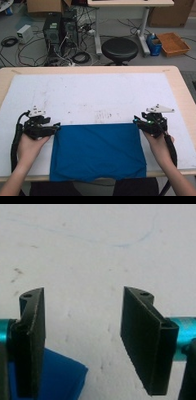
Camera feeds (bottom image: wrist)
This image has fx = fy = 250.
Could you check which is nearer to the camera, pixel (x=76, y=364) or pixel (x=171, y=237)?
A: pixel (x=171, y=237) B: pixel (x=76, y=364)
B
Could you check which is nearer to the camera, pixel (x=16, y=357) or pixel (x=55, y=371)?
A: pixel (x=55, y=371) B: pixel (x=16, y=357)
B
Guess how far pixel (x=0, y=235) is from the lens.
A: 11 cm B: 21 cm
B
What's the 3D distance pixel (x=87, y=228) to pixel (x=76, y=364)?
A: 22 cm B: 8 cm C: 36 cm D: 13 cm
D
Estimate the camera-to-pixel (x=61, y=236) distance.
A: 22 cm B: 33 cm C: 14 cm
A
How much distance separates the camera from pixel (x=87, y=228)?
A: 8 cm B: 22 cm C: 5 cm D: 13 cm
B
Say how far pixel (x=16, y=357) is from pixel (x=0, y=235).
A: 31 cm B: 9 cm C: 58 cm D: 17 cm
D
